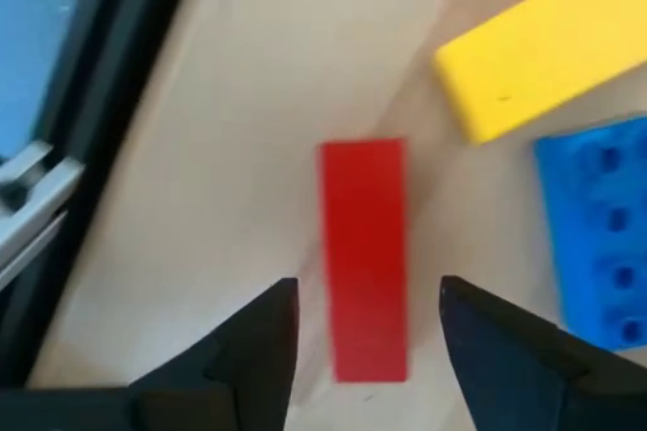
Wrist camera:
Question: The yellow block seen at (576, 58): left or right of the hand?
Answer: right

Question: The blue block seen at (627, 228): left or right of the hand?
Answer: right

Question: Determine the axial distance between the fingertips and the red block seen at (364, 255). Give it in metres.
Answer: 0.010 metres

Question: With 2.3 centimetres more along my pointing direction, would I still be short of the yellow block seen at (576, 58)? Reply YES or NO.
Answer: NO

